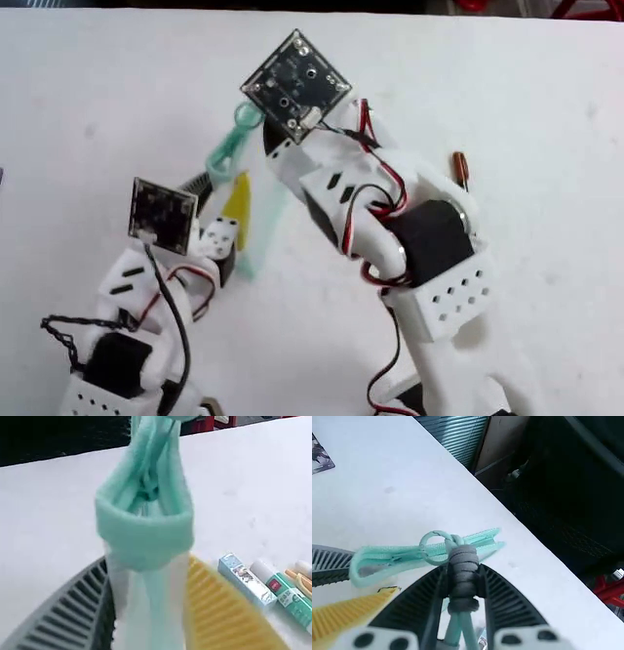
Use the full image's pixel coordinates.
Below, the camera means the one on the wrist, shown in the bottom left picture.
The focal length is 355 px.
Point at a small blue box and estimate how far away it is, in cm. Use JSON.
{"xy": [245, 579], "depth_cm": 29.1}
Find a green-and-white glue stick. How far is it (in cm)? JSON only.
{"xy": [292, 599], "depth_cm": 27.9}
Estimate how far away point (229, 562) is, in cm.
30.1
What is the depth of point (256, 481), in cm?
40.6
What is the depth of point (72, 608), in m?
0.096
